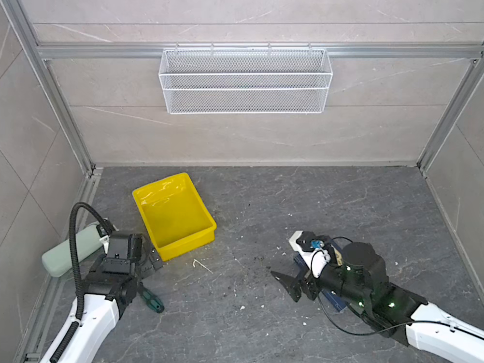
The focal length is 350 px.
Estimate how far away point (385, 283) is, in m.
0.615
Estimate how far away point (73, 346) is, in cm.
47.8
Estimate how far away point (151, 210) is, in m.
1.094
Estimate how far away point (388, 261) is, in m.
0.999
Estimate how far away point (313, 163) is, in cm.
126.4
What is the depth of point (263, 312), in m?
0.902
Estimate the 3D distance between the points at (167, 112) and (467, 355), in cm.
83.4
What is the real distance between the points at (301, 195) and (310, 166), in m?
0.139
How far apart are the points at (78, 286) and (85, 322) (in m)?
0.062
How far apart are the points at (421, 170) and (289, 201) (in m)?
0.525
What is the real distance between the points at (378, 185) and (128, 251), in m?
0.870
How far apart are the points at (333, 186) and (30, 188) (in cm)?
90.3
